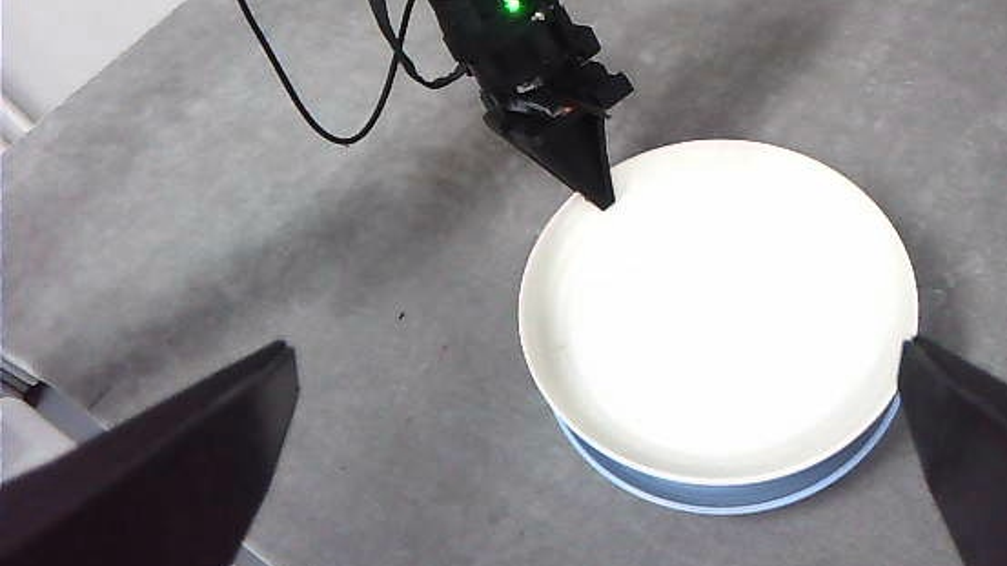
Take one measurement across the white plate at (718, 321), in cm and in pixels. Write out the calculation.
Actual span ≈ 19.1 cm
Opposite edges: (662, 478), (770, 147)
Span in the image = √((770 - 662)² + (478 - 147)²) = 348 px
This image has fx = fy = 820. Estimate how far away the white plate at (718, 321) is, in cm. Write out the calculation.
Depth = focal length × actual span / span in the image = 820 × 19.1 / 348 = 45.0 cm
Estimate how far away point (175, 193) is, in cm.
66.0
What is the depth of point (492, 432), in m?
0.465
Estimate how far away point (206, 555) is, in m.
0.100
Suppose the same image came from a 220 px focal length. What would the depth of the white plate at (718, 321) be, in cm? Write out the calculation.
Depth = focal length × actual span / span in the image = 220 × 19.1 / 348 = 12.1 cm
